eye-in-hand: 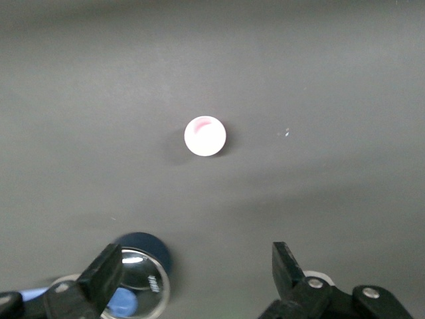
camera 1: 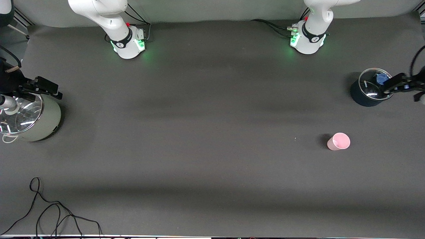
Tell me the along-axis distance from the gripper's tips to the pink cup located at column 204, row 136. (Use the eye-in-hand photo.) 37.3 cm.
